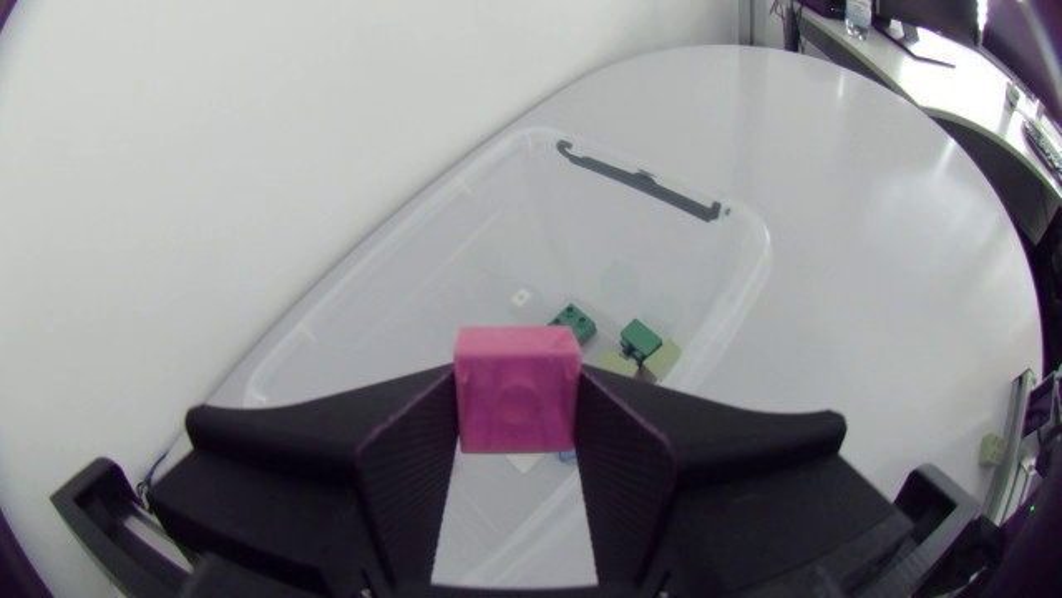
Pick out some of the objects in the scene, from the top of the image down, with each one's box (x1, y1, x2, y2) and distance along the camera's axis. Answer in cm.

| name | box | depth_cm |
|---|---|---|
| clear plastic bin | [209, 130, 770, 586] | 29.1 |
| green block | [549, 304, 596, 346] | 32.4 |
| green block | [621, 319, 662, 364] | 28.8 |
| green block | [642, 341, 680, 380] | 27.4 |
| green block | [596, 350, 639, 377] | 28.6 |

